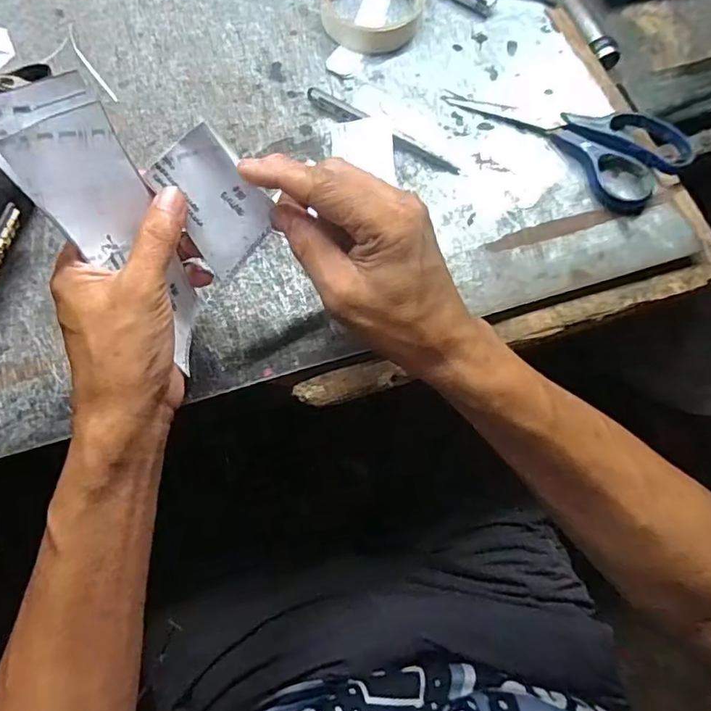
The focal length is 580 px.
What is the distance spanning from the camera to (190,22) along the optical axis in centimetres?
45.1

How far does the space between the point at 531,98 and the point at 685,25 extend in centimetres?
20.9

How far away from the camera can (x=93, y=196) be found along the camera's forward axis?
27.2cm

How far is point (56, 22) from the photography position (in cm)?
43.5

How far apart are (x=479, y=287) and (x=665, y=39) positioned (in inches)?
13.04

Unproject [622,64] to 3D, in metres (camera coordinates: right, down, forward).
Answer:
(0.231, -0.256, 0.512)

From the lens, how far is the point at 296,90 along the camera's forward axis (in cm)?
44.3

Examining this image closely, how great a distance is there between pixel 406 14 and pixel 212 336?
326 millimetres

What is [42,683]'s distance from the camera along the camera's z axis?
0.855 ft

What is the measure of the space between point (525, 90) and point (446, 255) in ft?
0.534

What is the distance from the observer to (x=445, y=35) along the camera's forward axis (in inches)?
18.61

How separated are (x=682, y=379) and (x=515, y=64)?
1012mm

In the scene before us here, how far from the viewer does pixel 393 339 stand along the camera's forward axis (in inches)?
11.71

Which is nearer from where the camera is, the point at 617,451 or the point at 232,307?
the point at 617,451

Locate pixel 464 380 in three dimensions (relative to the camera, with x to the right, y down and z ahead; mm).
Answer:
(55, 12, 307)

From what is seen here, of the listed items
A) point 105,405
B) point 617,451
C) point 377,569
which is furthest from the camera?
point 377,569

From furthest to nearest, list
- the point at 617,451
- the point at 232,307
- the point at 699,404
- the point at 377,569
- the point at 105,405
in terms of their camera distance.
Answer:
the point at 699,404 → the point at 377,569 → the point at 232,307 → the point at 617,451 → the point at 105,405

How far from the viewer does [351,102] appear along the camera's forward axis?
443 mm

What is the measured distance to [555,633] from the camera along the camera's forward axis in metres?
0.507

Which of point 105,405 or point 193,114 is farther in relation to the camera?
point 193,114

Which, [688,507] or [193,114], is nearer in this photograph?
[688,507]

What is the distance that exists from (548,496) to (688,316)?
0.950 meters

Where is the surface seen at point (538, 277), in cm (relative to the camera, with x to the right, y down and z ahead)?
(12.4, -5.5, 40.6)
